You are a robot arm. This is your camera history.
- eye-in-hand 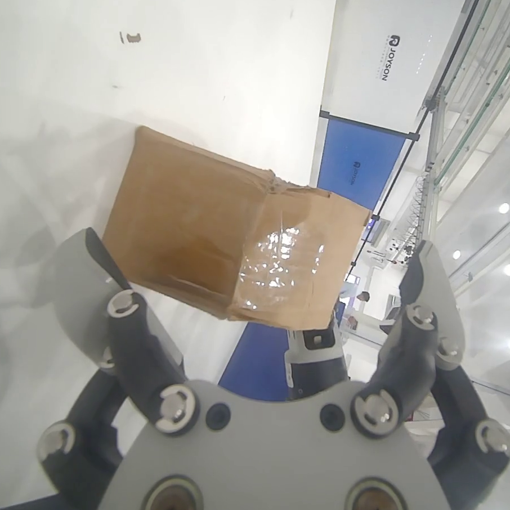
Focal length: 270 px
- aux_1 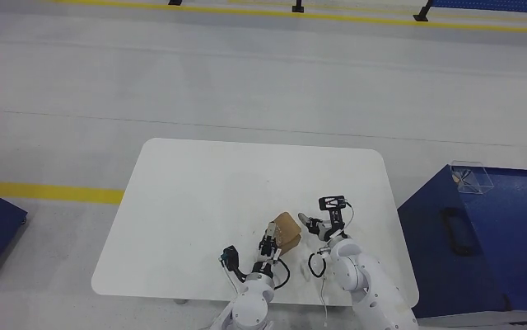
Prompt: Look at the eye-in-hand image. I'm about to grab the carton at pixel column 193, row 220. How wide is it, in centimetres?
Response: 6.9 cm

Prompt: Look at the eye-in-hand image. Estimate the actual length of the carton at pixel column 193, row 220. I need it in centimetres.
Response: 12.7 cm

